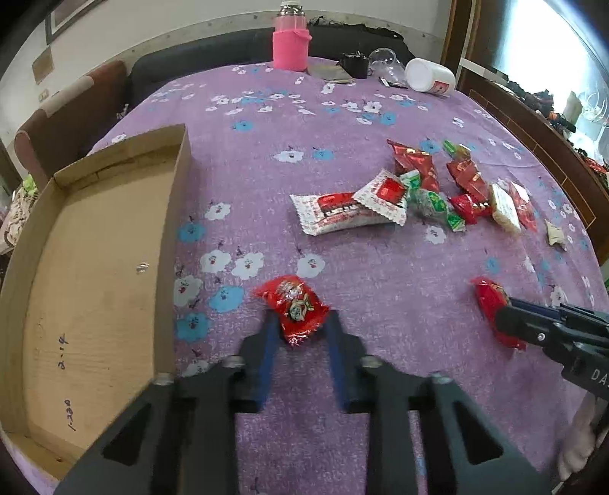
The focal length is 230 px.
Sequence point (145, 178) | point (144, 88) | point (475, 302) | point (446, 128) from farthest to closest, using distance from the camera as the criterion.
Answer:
point (144, 88), point (446, 128), point (145, 178), point (475, 302)

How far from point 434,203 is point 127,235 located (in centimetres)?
24.9

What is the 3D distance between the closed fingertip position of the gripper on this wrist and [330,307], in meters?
0.02

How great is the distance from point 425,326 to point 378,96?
0.40 meters

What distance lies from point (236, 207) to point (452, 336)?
17.9 cm

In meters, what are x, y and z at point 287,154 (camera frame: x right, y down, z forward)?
(-0.015, -0.099, 0.212)

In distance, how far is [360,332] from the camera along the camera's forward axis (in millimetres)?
125

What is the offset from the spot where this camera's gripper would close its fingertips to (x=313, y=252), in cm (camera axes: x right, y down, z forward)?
(0.7, -3.7, 2.2)

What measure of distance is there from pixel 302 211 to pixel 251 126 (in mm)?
166

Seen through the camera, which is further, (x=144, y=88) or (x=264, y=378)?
(x=144, y=88)

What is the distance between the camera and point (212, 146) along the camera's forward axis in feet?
0.73

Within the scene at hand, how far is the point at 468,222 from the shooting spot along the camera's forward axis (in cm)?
16.7

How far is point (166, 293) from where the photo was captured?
0.386 ft

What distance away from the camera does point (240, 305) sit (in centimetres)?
13.2

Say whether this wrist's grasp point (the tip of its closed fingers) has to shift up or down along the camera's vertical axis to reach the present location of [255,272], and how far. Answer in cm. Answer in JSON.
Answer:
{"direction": "up", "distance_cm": 2.5}

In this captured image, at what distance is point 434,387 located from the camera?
59 millimetres

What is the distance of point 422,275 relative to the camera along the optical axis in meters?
0.14

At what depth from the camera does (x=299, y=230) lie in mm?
163

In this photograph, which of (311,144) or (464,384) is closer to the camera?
(464,384)

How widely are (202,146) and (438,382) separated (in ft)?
0.92

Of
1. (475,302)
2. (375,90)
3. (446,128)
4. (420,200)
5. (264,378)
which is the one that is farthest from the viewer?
(375,90)

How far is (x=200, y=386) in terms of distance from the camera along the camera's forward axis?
65 millimetres

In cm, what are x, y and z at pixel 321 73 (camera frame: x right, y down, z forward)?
(4.0, -38.6, 38.2)

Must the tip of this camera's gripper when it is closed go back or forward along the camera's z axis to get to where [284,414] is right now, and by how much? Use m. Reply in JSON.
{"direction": "back", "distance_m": 0.032}

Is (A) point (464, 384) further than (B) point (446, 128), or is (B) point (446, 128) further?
(B) point (446, 128)

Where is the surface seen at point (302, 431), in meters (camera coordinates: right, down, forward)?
(0.000, 0.088, 0.094)

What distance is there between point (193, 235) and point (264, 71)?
0.46 metres
